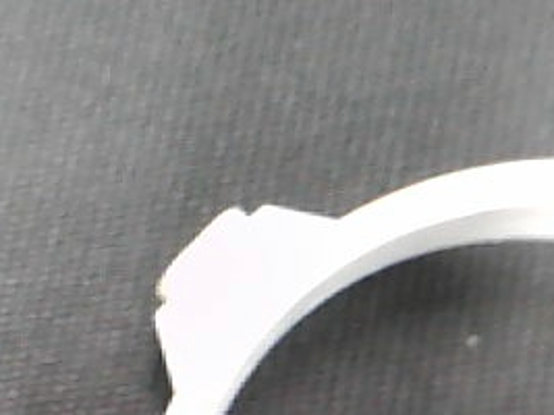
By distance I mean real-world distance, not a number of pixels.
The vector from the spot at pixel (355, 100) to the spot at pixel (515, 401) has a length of 54 millimetres.
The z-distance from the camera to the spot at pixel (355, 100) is 173 millimetres.
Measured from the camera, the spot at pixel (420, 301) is 164 millimetres away.
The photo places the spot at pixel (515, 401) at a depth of 159 millimetres.
